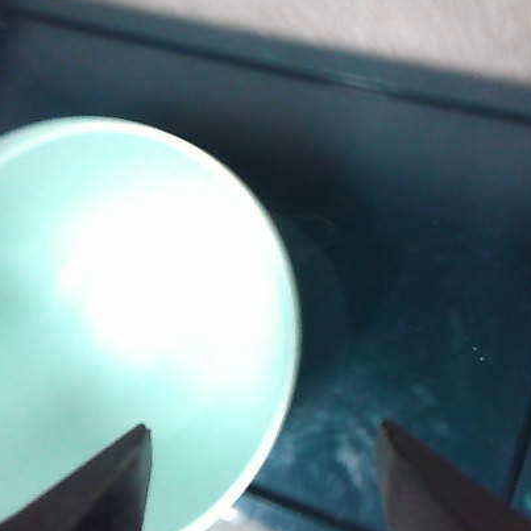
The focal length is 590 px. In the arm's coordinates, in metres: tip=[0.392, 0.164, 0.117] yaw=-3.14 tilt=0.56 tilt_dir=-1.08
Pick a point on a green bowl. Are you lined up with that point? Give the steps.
Green bowl: at (87, 285)
Where the gripper would land: (328, 415)
Offset right in the picture ~ -0.087 m
Offset up in the picture ~ 0.045 m
Picture right, in the arm's axes = (cos(yaw), sin(yaw)) = (cos(-3.14), sin(-3.14)) = (-1.000, -0.002)
Picture up, in the arm's axes = (-sin(yaw), cos(yaw)) = (0.002, -1.000)
Move = offset right * picture right + offset up * picture up = -0.087 * (-1.000, -0.002) + 0.045 * (0.002, -1.000) = (0.087, -0.045) m
New position = tip + move = (0.392, 0.164) + (0.087, -0.045) = (0.479, 0.119) m
Distance to move = sqrt(0.087**2 + (-0.045)**2) = 0.098 m
Lined up (within 0.02 m)? 0.098 >= 0.02, so no
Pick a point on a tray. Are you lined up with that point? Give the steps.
Tray: at (456, 212)
Where the gripper would land: (328, 415)
Offset right in the picture ~ 0.042 m
Offset up in the picture ~ 0.067 m
Picture right, in the arm's axes = (cos(yaw), sin(yaw)) = (cos(-3.14), sin(-3.14)) = (-1.000, -0.002)
Picture up, in the arm's axes = (-sin(yaw), cos(yaw)) = (0.002, -1.000)
Move = offset right * picture right + offset up * picture up = 0.042 * (-1.000, -0.002) + 0.067 * (0.002, -1.000) = (-0.042, -0.067) m
New position = tip + move = (0.392, 0.164) + (-0.042, -0.067) = (0.350, 0.097) m
Distance to move = sqrt((-0.042)**2 + (-0.067)**2) = 0.079 m
Lined up (within 0.02 m)? 0.079 >= 0.02, so no
